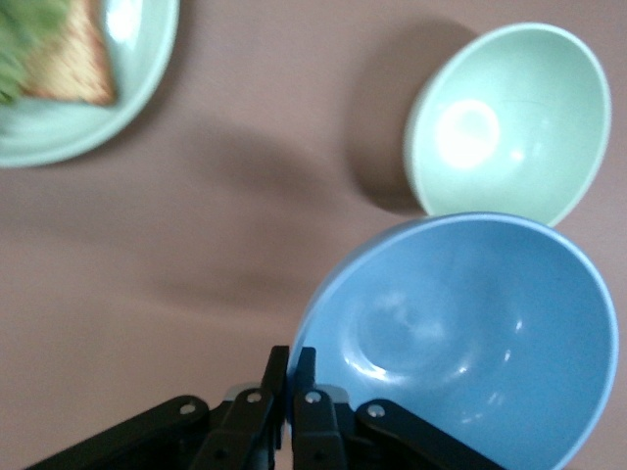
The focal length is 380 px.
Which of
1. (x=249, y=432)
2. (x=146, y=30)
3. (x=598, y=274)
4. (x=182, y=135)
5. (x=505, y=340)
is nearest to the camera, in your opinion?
(x=249, y=432)

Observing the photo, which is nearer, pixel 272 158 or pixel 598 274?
pixel 598 274

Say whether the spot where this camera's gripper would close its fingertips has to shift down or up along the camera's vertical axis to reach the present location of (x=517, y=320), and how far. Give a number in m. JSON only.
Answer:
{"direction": "up", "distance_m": 0.025}

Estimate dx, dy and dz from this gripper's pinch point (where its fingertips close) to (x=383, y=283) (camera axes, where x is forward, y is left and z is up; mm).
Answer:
(13, -42, 42)

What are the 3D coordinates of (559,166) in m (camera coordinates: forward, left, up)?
(0.265, -0.171, 0.051)

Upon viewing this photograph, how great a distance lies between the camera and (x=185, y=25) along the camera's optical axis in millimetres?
225

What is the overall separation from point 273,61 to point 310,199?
94mm

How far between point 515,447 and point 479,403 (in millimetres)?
22

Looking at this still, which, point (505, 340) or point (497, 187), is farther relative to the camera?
point (497, 187)

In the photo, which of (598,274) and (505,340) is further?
(505,340)

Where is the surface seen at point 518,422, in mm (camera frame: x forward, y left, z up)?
(167, -90, -81)

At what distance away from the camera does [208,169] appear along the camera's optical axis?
0.255m

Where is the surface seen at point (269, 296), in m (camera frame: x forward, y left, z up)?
(0.295, 0.036, -0.044)

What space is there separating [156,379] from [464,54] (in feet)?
1.025

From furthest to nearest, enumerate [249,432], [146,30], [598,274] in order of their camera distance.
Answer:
[146,30] → [598,274] → [249,432]

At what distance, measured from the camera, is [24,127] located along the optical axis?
219 mm

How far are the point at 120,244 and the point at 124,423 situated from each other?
0.598ft

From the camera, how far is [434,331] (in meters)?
0.189

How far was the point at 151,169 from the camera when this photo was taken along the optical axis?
24.8 cm

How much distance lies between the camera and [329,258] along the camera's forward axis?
11.60 inches

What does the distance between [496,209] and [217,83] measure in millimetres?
214

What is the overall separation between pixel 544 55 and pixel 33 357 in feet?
1.321

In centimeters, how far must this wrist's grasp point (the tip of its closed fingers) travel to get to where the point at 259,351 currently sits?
15.2

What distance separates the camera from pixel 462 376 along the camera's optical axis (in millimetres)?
187

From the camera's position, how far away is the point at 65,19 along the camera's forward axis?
0.191 meters

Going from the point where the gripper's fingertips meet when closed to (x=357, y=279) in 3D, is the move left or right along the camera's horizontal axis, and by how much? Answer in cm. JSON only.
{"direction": "right", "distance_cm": 2.9}

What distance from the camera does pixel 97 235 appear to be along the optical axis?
10.01 inches
